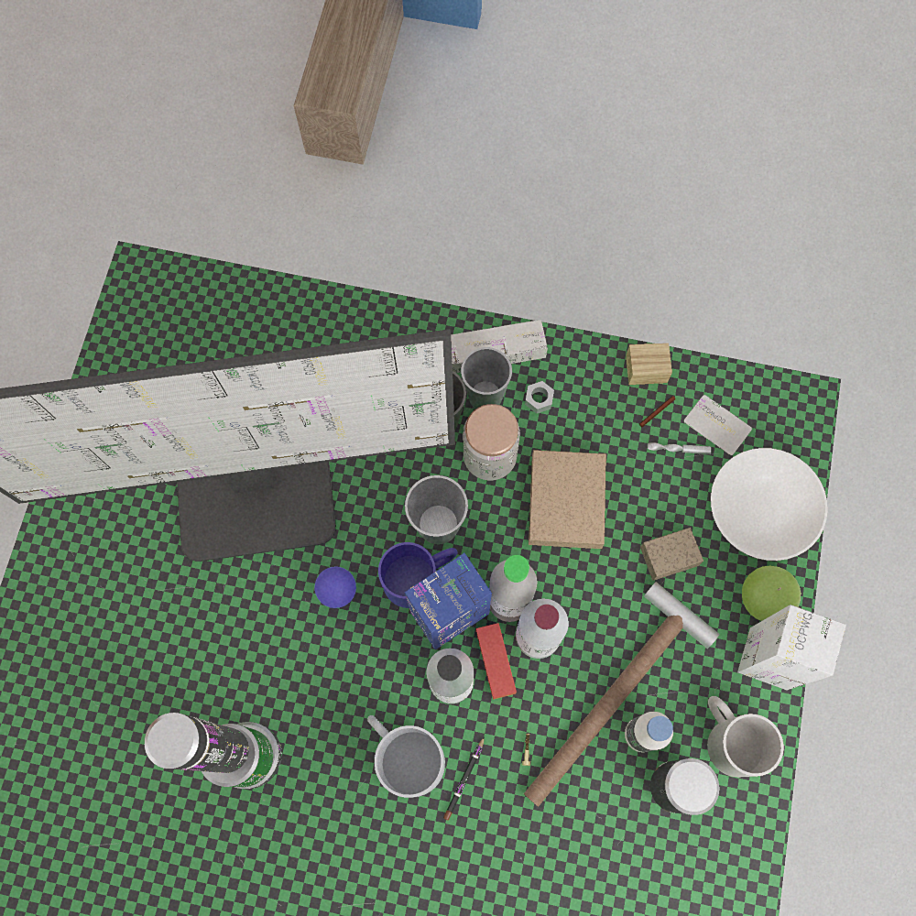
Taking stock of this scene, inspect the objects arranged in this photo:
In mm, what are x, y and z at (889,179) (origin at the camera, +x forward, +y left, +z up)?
(2648, -1065, 685)

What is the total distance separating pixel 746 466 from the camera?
1.53 meters

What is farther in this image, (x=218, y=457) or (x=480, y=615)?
(x=480, y=615)

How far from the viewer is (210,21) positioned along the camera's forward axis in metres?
2.81

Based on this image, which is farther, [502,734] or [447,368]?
[502,734]

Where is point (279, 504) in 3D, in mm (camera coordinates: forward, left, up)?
(1535, 254, -66)

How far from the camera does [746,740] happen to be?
1438mm

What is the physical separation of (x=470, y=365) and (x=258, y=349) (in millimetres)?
332

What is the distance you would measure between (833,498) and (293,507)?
1.39m

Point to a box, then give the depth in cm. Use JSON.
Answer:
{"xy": [449, 601], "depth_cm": 133.3}

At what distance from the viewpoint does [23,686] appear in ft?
4.83

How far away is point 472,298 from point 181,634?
131.0 centimetres

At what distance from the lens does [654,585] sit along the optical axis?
1.48 m

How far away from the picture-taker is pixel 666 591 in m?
1.48

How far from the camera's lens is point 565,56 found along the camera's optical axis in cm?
276.3

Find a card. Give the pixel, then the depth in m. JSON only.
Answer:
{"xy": [717, 425], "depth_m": 1.574}

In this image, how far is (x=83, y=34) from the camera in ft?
9.17

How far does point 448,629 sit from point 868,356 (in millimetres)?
1554

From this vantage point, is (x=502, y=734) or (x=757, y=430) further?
(x=757, y=430)
